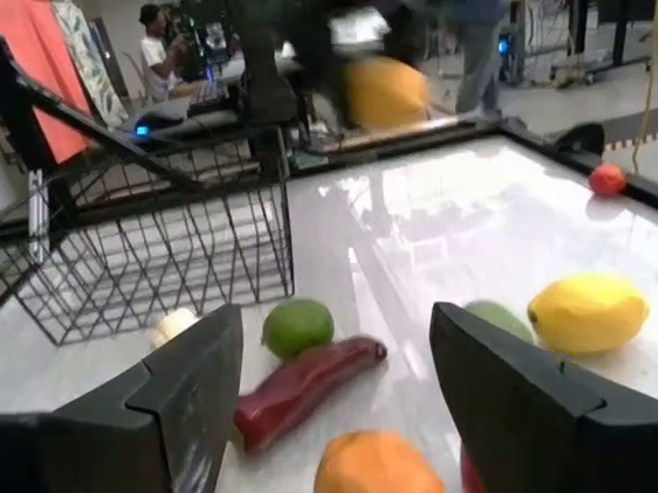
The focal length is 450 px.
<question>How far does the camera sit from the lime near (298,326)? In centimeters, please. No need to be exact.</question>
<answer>32 centimeters.</answer>
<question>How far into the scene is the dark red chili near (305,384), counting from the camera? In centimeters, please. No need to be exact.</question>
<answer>28 centimeters.</answer>
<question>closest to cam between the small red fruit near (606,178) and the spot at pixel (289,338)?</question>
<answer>The spot at pixel (289,338).</answer>
